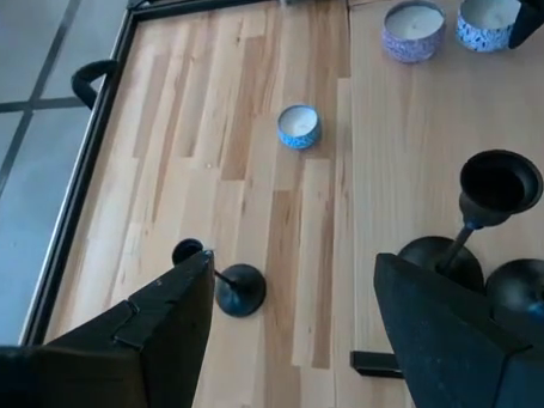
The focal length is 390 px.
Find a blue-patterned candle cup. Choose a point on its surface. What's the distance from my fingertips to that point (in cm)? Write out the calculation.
Where the fingertips would meet: pixel (295, 276), depth ≈ 11.0 cm
Blue-patterned candle cup: pixel (415, 19), depth ≈ 39.6 cm
Forward = object depth - fingertip depth = 39.6 - 11.0 = 28.6 cm
Right of the fingertips ≈ 15.1 cm
Down from the fingertips ≈ -21.5 cm
Distance = √(forward² + right² + down²) = √(28.6² + 15.1² + (-21.5)²) = 38.8 cm
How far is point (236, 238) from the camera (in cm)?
54.6
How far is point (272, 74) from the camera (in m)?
0.651
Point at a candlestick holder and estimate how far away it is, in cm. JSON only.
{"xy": [239, 285], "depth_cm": 49.6}
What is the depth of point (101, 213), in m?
0.623
